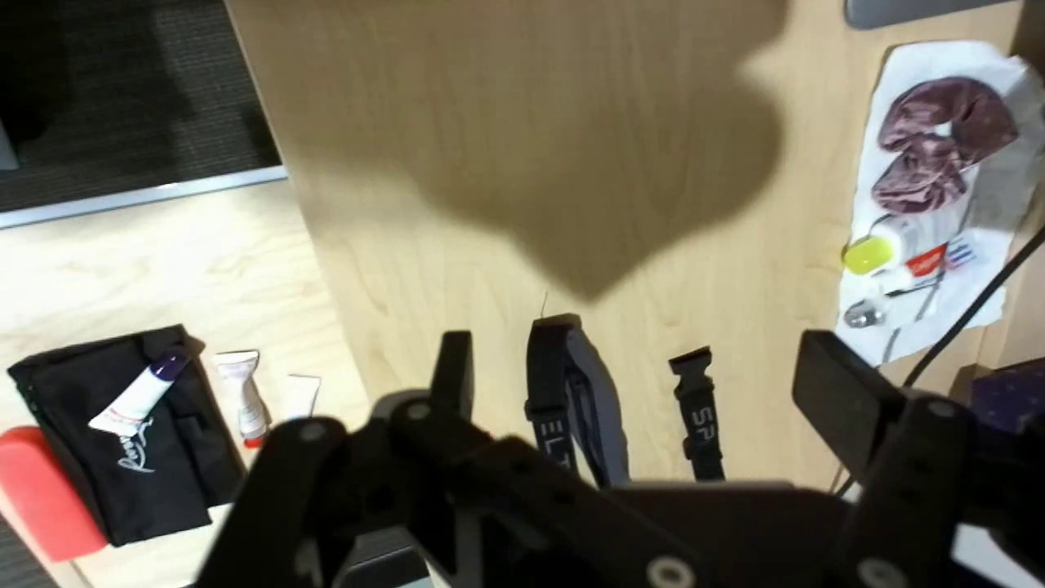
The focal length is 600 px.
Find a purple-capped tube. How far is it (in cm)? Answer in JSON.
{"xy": [140, 397], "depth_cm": 41.1}
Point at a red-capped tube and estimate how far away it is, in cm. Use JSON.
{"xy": [244, 397], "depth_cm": 44.5}
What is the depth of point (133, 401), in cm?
41.2
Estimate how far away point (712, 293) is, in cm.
45.2
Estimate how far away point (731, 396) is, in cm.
50.6
